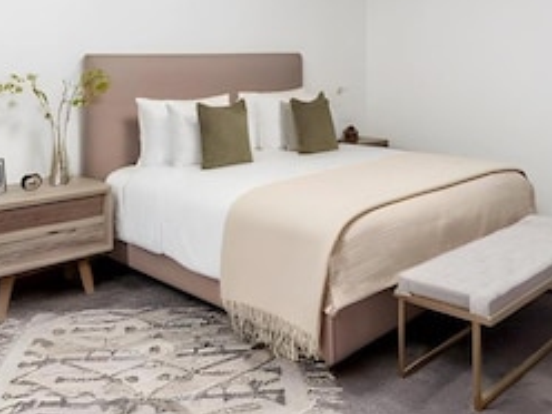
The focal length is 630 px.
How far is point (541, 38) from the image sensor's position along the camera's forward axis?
433 cm

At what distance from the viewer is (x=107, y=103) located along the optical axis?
12.4 feet

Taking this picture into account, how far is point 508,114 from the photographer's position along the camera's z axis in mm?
4644

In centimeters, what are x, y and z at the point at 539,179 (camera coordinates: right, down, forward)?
(194, -22, 455)

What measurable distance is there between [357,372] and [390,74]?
338 centimetres

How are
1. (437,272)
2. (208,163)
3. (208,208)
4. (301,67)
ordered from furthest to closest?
(301,67) → (208,163) → (208,208) → (437,272)

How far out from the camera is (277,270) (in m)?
2.60

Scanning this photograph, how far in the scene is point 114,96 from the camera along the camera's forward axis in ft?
12.5

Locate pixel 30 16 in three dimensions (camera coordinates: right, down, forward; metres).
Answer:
(-1.38, -1.08, 3.48)

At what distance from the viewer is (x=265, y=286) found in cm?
265

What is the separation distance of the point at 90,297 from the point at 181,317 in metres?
0.61

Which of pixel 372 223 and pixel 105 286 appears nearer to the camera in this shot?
pixel 372 223

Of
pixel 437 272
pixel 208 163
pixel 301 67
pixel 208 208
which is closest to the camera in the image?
pixel 437 272

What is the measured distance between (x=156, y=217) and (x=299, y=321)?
42.2 inches

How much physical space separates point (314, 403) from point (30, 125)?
225cm

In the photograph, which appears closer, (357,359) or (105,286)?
(357,359)

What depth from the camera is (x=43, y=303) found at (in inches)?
136

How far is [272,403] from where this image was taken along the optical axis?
2422mm

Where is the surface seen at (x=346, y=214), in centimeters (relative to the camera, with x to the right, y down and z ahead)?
(28, 2, 252)

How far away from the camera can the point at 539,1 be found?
14.1 ft

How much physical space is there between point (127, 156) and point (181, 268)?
104 cm

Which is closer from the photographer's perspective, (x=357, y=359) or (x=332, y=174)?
(x=357, y=359)

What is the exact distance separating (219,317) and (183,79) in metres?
1.67
